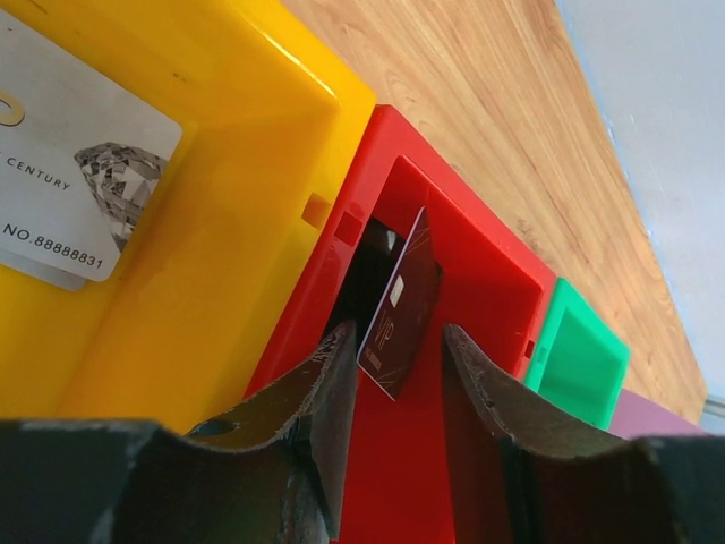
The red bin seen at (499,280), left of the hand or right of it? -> Right.
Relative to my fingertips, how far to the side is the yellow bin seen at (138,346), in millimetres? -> Left by 72 millimetres.
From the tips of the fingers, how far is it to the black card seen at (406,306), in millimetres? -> 42 millimetres.
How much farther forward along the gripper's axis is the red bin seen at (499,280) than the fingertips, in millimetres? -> 48 millimetres.
